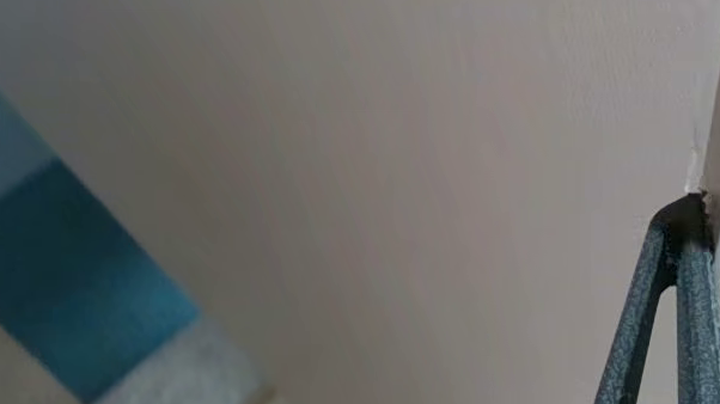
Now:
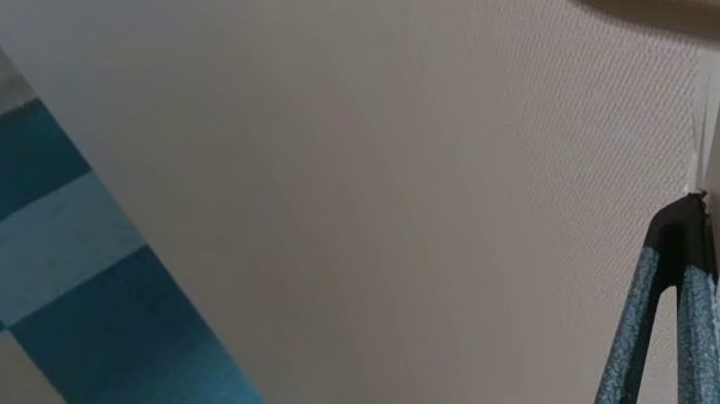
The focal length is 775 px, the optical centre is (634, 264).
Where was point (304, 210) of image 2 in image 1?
[197, 99]
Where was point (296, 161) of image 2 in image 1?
[180, 47]
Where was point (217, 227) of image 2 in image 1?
[117, 124]
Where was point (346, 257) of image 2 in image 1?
[245, 146]
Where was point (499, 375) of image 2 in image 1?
[403, 256]
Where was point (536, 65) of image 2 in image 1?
out of view
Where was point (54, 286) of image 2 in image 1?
out of view
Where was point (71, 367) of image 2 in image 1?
out of view
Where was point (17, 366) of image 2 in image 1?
out of view
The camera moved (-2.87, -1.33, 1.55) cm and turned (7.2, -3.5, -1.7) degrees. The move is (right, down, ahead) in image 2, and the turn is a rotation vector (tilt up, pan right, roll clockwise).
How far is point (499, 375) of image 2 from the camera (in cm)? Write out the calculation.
In image 1: (403, 256)
Lens distortion: small
Corrected for the turn = (403, 256) rotated by (-7.2, 3.5, 1.7) degrees = (451, 347)
Disparity in x = 451 - 499 = -48 px
Pixels from centre = 451 - 634 = -183 px
Depth = (focal length × move right - pixels from centre × move ahead) / disparity = (775 × (-2.87) - (-183) × 1.55) / (-48) = (-2224.25 - (-283.65)) / (-48) = -1940.6 / (-48) = 40.4 cm
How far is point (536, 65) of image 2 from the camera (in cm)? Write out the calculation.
In image 1: out of view, so can't triangulate
Depth ≈ 22.8 cm
